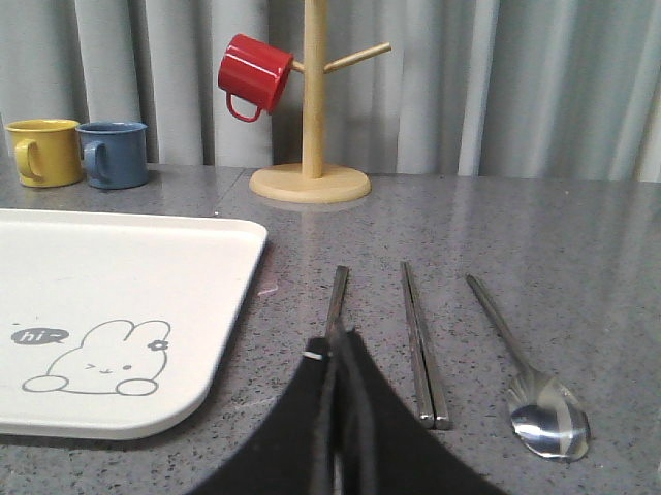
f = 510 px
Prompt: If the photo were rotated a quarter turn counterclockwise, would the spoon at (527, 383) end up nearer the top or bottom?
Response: top

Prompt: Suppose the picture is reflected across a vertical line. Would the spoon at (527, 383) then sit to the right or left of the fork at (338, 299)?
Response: left

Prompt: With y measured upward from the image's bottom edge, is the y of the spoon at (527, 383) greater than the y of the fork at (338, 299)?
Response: no

